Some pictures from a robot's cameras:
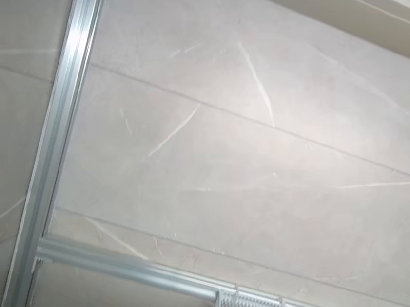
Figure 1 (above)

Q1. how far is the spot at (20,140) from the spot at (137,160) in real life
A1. 17.5 centimetres

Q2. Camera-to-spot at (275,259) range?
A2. 62.2 centimetres

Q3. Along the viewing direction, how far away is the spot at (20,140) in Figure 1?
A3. 54.2 centimetres

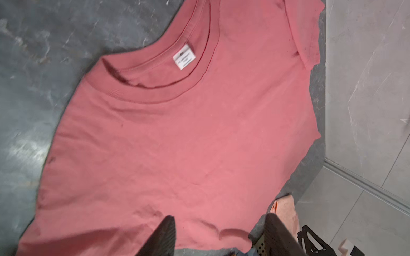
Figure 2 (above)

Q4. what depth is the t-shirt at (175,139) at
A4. 29.4 centimetres

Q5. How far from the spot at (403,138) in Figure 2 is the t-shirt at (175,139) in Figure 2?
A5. 67.6 centimetres

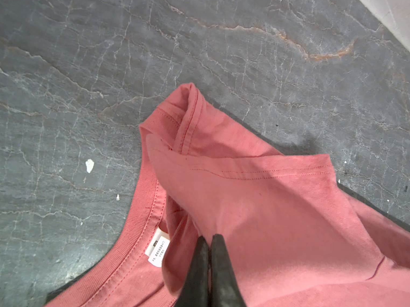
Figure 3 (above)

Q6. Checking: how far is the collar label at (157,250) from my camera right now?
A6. 16.3 centimetres

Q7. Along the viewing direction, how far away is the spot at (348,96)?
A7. 22.1 centimetres

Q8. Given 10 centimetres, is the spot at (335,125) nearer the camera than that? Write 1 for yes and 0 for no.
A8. 0

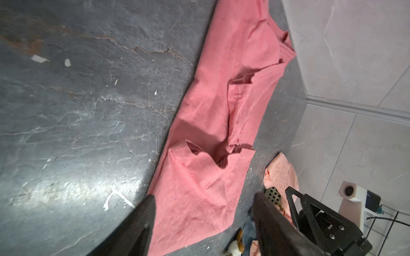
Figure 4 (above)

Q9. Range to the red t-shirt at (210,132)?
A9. 23.2 centimetres

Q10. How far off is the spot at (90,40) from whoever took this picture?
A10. 11.3 centimetres

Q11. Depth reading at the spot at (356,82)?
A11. 47.7 centimetres

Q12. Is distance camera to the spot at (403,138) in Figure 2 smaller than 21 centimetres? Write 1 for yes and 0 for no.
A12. 0

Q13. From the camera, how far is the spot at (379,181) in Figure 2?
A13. 69.6 centimetres

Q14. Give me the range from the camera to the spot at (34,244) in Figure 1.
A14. 61.6 centimetres

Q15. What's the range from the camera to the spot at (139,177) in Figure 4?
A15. 17.8 centimetres

